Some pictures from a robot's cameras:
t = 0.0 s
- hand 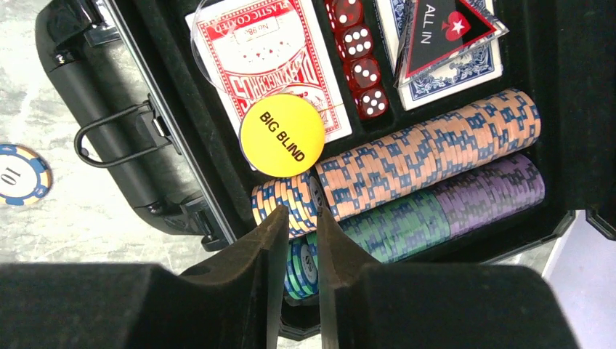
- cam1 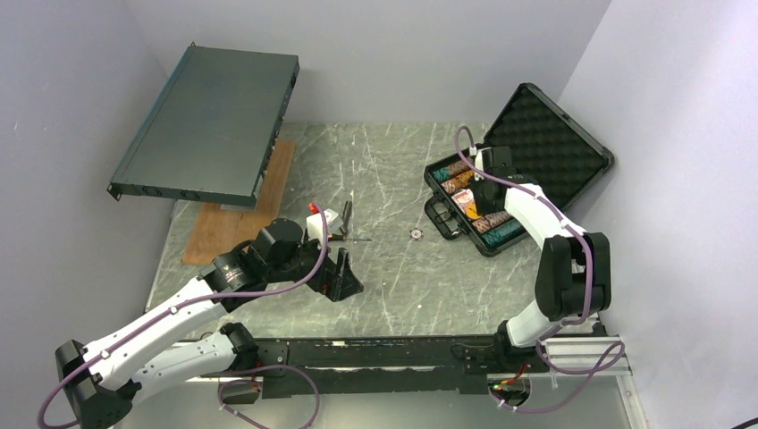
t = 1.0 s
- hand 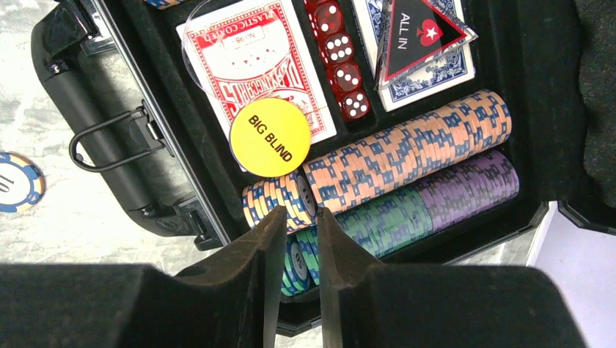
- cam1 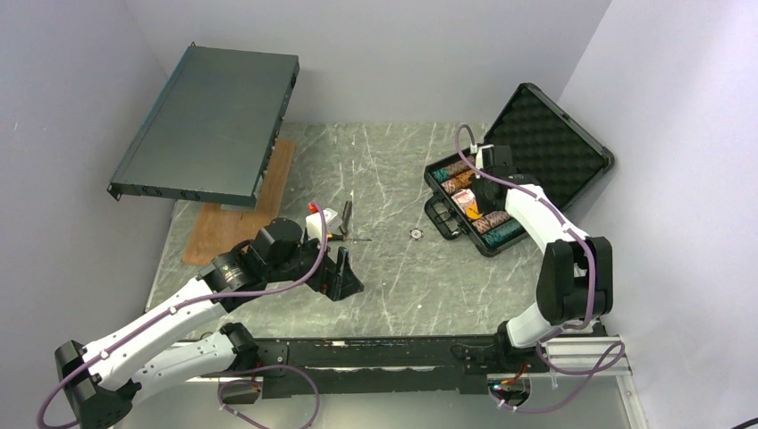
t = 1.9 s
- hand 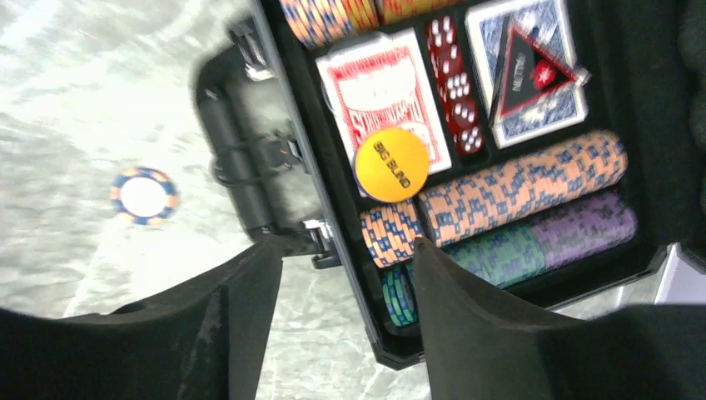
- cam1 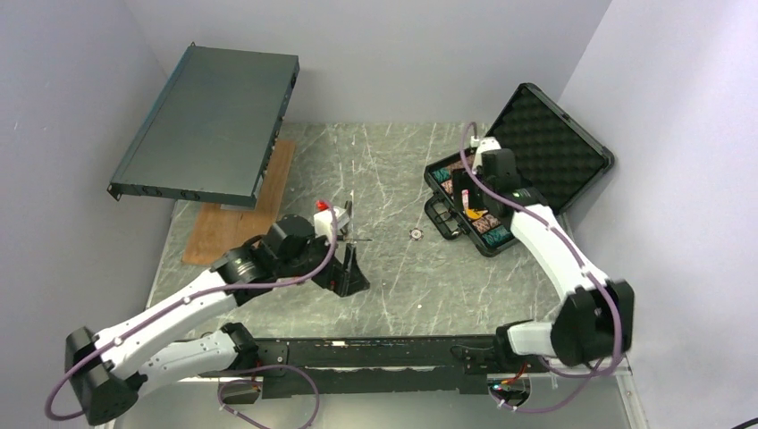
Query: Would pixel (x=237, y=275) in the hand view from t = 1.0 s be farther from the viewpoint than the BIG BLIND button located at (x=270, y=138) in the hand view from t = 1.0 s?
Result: No
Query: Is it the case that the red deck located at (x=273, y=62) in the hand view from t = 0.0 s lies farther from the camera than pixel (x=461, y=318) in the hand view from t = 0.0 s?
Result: Yes
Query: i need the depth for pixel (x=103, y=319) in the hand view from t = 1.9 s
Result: The depth of pixel (x=103, y=319) in the hand view from t = 1.9 s is 6.1 centimetres.
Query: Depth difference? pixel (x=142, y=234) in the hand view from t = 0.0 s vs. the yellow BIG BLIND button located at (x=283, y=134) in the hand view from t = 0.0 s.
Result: The extra depth of pixel (x=142, y=234) in the hand view from t = 0.0 s over the yellow BIG BLIND button located at (x=283, y=134) in the hand view from t = 0.0 s is 4.4 centimetres.
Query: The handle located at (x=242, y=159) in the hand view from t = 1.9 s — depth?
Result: The range from the camera to the handle located at (x=242, y=159) in the hand view from t = 1.9 s is 23.5 centimetres.
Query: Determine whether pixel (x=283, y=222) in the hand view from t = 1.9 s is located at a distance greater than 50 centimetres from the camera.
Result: No
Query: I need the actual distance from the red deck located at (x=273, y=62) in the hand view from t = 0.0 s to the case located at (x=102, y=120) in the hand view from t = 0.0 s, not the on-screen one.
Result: Taking depth into account, the red deck located at (x=273, y=62) in the hand view from t = 0.0 s and the case located at (x=102, y=120) in the hand view from t = 0.0 s are 9.9 centimetres apart.
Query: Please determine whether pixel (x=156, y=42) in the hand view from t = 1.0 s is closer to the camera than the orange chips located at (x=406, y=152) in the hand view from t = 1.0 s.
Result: Yes
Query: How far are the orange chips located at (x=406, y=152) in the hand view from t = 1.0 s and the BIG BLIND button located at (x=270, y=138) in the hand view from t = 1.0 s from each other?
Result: The segment joining the orange chips located at (x=406, y=152) in the hand view from t = 1.0 s and the BIG BLIND button located at (x=270, y=138) in the hand view from t = 1.0 s has a length of 8.4 centimetres.
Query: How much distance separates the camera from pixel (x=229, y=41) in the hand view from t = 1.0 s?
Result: The depth of pixel (x=229, y=41) in the hand view from t = 1.0 s is 17.6 centimetres.
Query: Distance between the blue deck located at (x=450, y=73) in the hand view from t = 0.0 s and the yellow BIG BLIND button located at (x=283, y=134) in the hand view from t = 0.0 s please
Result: The distance of the blue deck located at (x=450, y=73) in the hand view from t = 0.0 s from the yellow BIG BLIND button located at (x=283, y=134) in the hand view from t = 0.0 s is about 10.8 centimetres.
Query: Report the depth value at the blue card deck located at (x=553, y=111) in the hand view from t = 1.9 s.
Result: The blue card deck located at (x=553, y=111) in the hand view from t = 1.9 s is at a depth of 24.7 centimetres.
